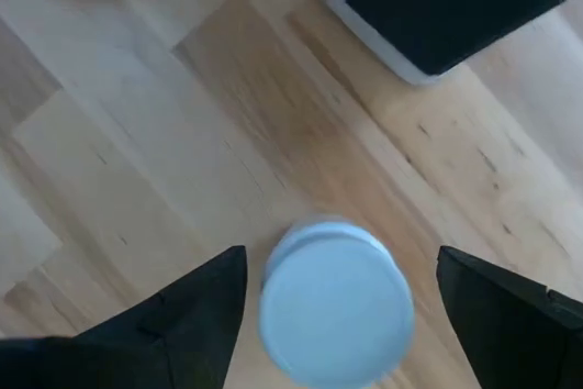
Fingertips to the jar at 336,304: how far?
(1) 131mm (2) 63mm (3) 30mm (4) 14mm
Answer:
3
